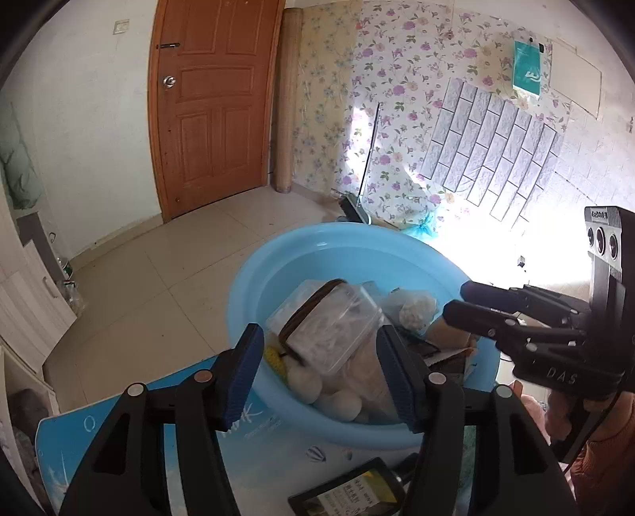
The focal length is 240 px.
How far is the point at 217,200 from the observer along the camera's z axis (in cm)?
159.5

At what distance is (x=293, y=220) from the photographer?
4.936 ft

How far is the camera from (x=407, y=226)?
53.45 inches

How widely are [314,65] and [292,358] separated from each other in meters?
1.712

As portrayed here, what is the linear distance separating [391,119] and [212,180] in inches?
46.98

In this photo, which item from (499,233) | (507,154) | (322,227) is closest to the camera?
(322,227)

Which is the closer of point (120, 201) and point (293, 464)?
point (293, 464)

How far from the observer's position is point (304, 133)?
59.73 inches

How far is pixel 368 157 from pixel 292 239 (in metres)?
1.065

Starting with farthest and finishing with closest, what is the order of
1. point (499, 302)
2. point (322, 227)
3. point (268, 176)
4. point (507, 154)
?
point (268, 176)
point (507, 154)
point (322, 227)
point (499, 302)

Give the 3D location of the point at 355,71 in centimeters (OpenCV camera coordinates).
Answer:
(20.8, -112.7, 107.4)

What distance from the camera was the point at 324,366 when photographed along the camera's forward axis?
0.127 meters

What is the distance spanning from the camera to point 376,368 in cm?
15.3

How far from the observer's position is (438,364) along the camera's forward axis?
6.60 inches

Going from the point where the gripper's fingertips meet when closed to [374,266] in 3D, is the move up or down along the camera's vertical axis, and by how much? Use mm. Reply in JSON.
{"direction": "up", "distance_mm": 34}

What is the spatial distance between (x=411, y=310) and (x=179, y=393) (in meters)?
0.173

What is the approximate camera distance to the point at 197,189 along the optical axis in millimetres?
1414

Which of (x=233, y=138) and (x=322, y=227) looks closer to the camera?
(x=322, y=227)

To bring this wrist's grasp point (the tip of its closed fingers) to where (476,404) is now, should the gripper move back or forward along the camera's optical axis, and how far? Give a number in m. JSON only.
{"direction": "back", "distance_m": 0.071}

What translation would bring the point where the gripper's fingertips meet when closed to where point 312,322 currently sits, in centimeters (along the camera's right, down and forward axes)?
(-0.3, -0.2, 0.5)

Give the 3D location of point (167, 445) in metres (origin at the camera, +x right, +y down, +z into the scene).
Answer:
(-0.143, 0.169, 0.149)

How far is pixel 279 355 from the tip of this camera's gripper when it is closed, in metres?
0.044

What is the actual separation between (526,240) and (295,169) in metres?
1.590

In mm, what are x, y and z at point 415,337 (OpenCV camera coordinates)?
(77, 57, 178)

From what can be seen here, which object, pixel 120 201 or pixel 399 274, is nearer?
pixel 399 274

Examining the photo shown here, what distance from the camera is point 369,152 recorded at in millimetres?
1126

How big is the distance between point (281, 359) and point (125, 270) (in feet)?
4.263
